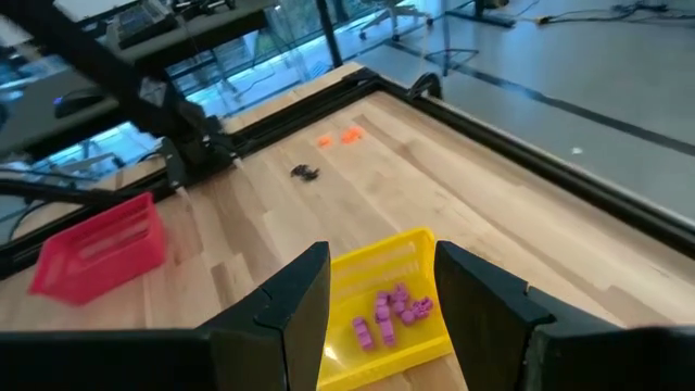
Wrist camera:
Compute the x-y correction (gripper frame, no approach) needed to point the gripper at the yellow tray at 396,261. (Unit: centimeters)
3.4 centimeters right / 13.8 centimeters down

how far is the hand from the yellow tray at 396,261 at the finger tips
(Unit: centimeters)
26.5 centimeters

